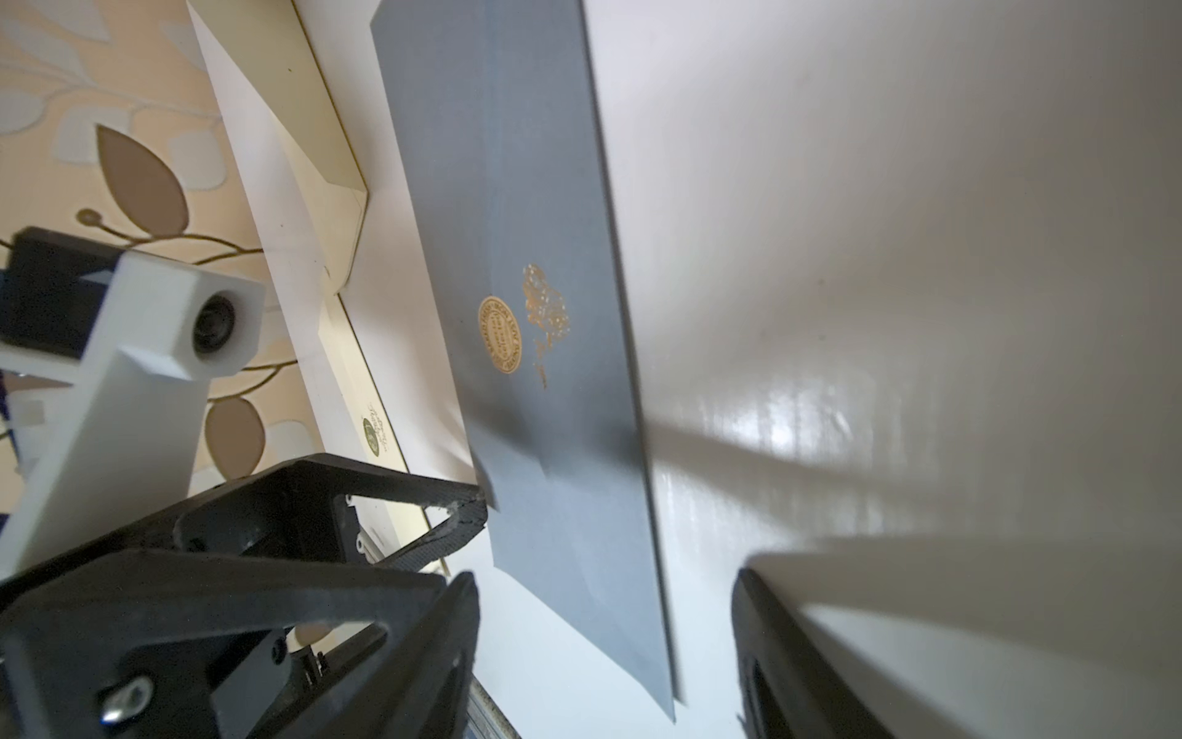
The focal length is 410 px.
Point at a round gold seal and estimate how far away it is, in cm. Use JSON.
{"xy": [498, 324], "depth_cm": 14.6}
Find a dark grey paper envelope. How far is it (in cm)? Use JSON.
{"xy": [486, 70], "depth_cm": 11.5}
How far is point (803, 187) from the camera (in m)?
0.067
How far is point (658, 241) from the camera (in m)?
0.090
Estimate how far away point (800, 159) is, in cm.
6.6
